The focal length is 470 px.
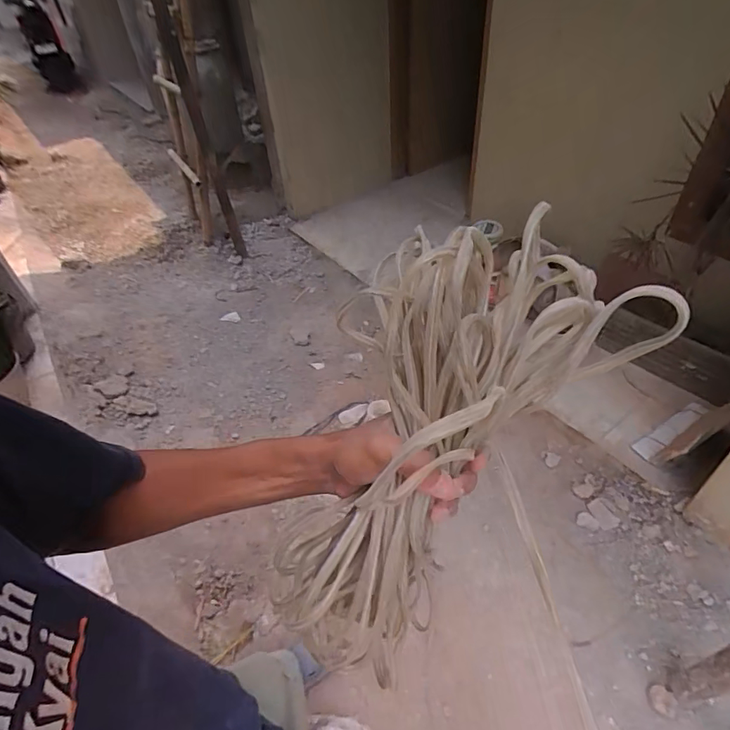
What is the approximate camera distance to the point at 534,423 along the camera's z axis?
1974 millimetres

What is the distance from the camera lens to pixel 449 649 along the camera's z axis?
1389mm

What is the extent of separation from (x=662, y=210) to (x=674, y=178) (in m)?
0.14

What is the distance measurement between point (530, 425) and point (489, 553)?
58.0cm

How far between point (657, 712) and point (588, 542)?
0.49 metres

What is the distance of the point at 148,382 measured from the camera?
8.334 ft

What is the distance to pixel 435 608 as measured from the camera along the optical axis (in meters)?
1.49

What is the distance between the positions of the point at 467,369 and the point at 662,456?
6.232 ft

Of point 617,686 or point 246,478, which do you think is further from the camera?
point 617,686

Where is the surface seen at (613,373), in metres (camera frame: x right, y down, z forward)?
(1.159, 0.041, 2.178)

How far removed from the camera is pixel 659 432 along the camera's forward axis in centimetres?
199.4

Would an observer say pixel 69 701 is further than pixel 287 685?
No

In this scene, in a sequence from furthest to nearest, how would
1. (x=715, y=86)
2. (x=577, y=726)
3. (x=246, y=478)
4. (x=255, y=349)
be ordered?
1. (x=255, y=349)
2. (x=715, y=86)
3. (x=577, y=726)
4. (x=246, y=478)

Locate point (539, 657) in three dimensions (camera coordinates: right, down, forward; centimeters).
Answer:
(50.1, 83.8, 134.0)

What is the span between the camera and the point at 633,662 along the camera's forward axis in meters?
1.35

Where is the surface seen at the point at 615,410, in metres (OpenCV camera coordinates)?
(1.092, 0.198, 2.041)

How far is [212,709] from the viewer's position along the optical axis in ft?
1.34

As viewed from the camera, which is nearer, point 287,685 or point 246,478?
point 246,478

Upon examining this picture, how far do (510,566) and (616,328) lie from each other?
1244mm

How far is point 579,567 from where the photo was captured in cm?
156.7

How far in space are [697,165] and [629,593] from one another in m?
1.82

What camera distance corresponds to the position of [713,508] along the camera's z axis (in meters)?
1.52

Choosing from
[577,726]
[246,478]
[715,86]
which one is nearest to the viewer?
[246,478]
